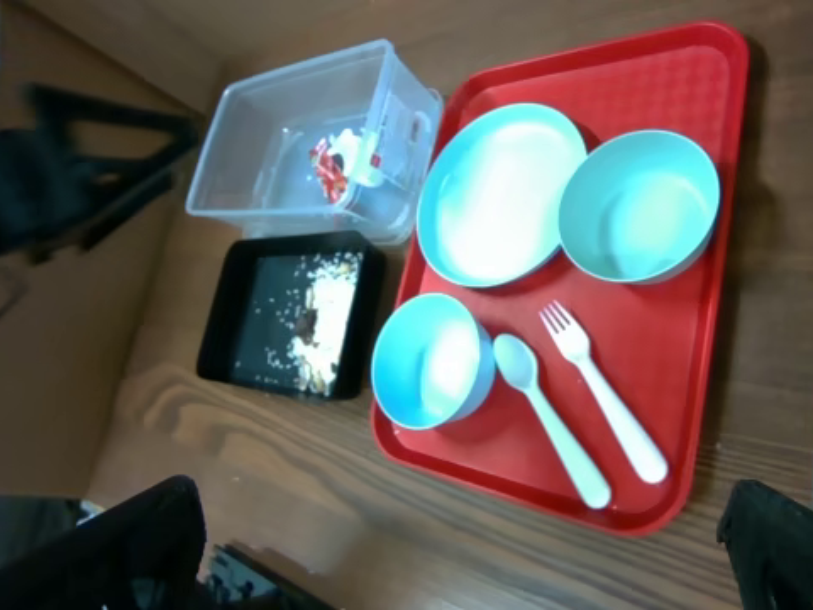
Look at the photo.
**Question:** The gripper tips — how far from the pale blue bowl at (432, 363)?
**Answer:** around 16.9 in

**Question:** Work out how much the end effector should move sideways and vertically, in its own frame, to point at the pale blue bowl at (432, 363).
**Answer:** 1.3 in left; 7.8 in down

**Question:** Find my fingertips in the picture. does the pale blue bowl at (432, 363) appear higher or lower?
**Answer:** higher

